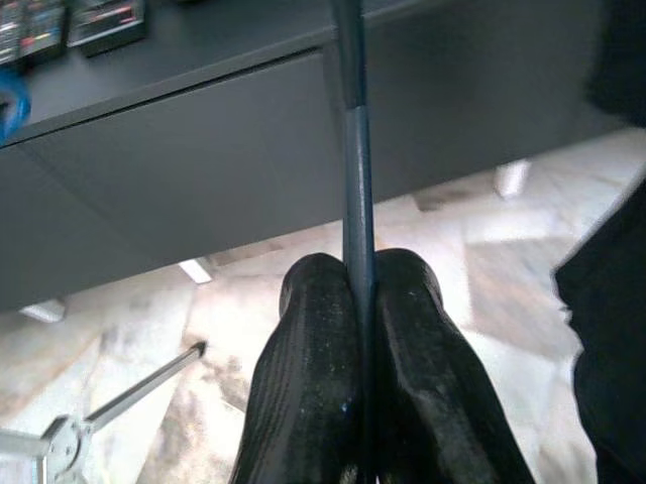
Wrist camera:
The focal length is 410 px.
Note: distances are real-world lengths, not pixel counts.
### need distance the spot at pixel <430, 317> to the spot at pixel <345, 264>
roughly 2.4 centimetres

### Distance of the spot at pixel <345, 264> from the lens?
roughly 8.5 centimetres

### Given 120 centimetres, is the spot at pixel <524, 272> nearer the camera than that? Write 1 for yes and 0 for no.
1

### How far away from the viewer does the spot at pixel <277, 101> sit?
roughly 49.9 centimetres

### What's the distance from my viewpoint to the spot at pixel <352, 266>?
roughly 8.0 centimetres

